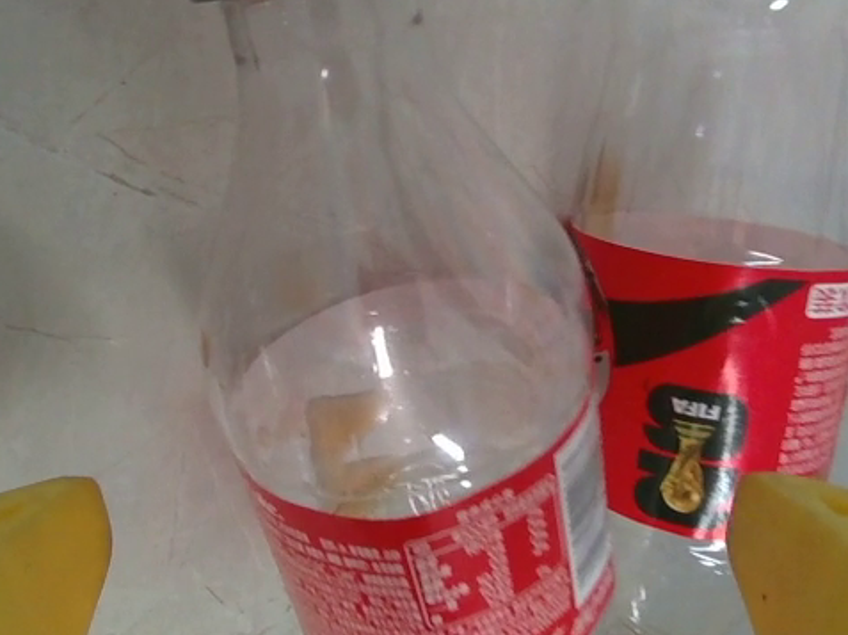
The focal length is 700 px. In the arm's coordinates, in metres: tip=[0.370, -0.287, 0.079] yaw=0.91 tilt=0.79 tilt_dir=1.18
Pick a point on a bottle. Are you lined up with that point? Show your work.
Bottle: pixel (440, 468)
Spot straight below the gripper: (417, 513)
Gap right in the picture ≈ 0.004 m
Gap up in the picture ≈ 0.005 m
Picture right, in the arm's axes = (cos(yaw), sin(yaw)) = (cos(0.91), sin(0.91)) = (0.614, 0.790)
Picture up, in the arm's axes = (-sin(yaw), cos(yaw)) = (-0.790, 0.614)
Move = gap right · picture right + gap up · picture up = 0.004 · (0.614, 0.790) + 0.005 · (-0.790, 0.614) = (-0.001, 0.006) m
Goal = tip + move = (0.370, -0.287) + (-0.001, 0.006) = (0.369, -0.281) m
Distance to move = √((-0.001)² + 0.006²) = 0.006 m
Lined up (within 0.02 m)? 0.006 < 0.02, so yes
